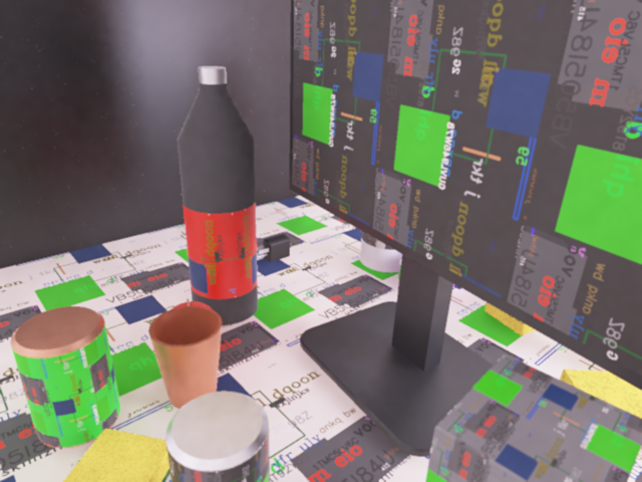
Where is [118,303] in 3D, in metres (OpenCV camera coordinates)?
(-0.278, 0.086, 0.654)

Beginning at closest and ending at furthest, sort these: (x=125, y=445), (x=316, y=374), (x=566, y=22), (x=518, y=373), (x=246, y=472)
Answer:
(x=518, y=373), (x=246, y=472), (x=566, y=22), (x=125, y=445), (x=316, y=374)

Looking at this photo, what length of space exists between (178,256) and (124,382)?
0.990 feet

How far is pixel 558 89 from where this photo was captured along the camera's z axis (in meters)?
0.332

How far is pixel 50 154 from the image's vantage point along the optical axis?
72.1cm

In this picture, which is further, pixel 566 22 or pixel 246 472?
pixel 566 22

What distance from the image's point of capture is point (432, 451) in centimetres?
21.6

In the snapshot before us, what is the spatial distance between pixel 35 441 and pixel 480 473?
41.9 cm

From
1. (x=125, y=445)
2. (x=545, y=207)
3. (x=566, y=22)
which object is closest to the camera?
(x=566, y=22)

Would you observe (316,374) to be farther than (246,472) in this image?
Yes

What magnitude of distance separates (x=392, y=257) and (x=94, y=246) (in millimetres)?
503

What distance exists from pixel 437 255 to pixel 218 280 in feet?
0.898

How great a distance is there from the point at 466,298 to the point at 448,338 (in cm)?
12.7

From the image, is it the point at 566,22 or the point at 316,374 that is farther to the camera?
the point at 316,374

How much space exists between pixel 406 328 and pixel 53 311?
1.186 feet

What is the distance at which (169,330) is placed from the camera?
1.611 ft

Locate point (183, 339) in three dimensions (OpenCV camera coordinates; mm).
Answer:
(-146, 105, 504)

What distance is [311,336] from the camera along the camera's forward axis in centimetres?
58.4

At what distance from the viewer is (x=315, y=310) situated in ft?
2.149

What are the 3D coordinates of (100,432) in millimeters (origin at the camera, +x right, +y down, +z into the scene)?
(-205, 178, 442)

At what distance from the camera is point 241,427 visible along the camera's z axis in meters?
0.308

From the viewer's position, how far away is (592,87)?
313 mm

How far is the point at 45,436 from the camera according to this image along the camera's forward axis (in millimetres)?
427
